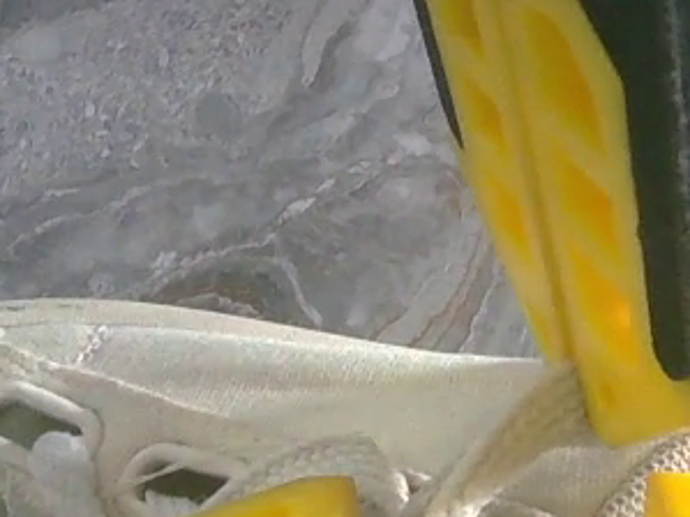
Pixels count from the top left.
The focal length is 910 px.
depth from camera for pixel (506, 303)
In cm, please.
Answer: 20.5 centimeters
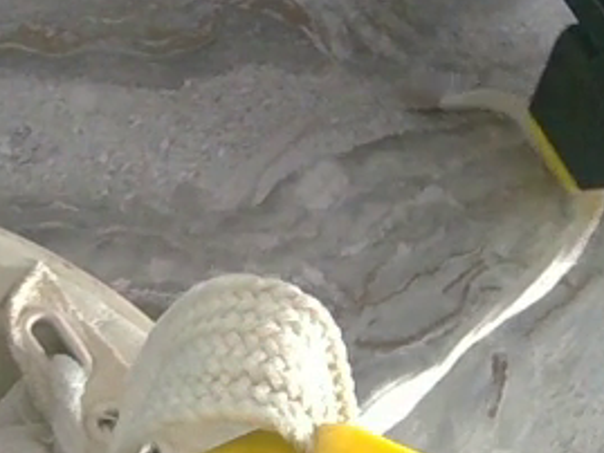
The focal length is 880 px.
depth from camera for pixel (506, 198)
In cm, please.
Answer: 34.4 centimeters
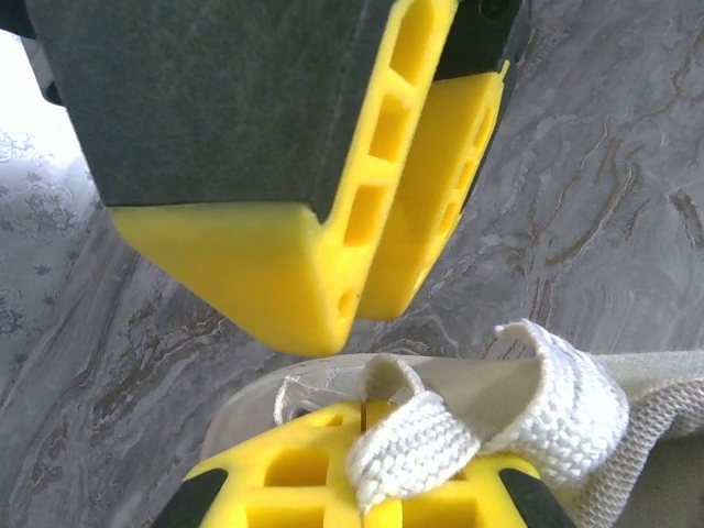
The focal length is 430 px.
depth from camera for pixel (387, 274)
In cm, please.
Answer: 10.6 centimeters
